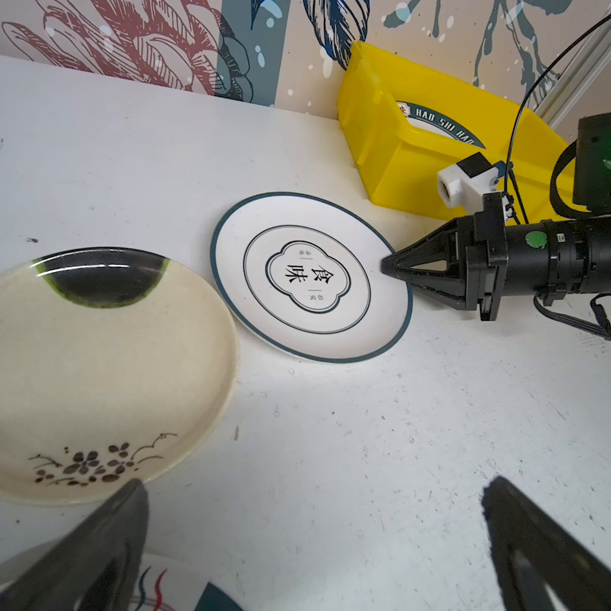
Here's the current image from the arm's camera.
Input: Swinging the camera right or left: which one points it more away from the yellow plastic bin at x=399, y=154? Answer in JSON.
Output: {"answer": "left"}
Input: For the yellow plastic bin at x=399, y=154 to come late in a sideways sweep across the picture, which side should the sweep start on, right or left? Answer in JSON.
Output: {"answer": "left"}
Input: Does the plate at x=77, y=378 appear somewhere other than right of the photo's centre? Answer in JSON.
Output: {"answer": "yes"}
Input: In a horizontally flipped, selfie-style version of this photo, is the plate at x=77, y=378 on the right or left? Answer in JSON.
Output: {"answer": "right"}
